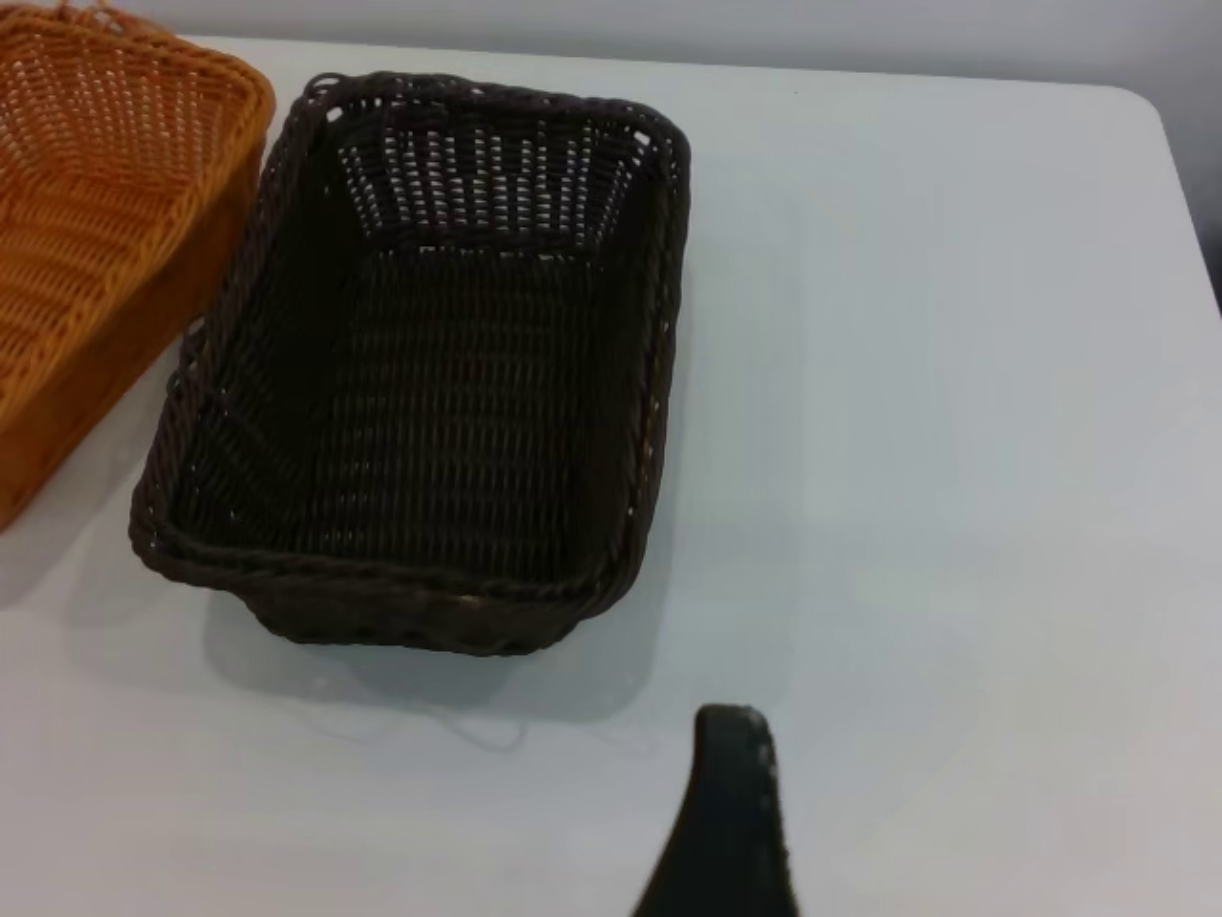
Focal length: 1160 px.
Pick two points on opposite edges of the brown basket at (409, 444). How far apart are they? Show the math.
Actual span ≈ 19.7 cm
Opposite edges: (198, 332), (665, 401)
Span in pixels = √((665 - 198)² + (401 - 332)²) = 472 px
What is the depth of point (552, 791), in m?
0.477
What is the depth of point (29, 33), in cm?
63.4
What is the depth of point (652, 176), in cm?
57.5
